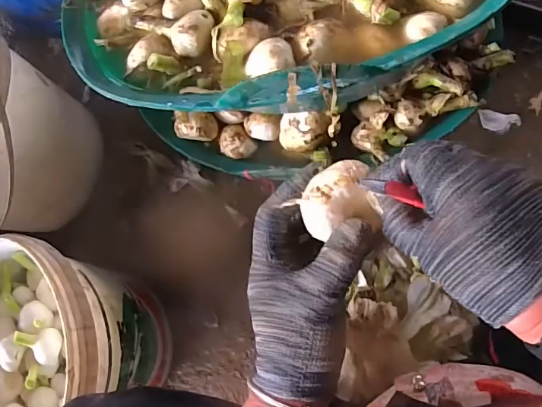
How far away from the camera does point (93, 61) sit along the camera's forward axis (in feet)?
1.571

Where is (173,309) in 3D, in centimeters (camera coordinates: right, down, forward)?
(-19.2, 19.6, 87.6)

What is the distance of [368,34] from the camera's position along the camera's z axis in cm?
42.8

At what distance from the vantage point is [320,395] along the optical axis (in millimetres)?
281

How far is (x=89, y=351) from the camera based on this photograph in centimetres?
48.3

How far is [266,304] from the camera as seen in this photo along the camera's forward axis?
29.2 cm

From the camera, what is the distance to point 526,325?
0.232 m

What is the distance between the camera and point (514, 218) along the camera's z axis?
0.735ft

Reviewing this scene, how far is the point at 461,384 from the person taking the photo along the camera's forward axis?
33.6cm

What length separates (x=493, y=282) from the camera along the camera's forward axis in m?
0.229
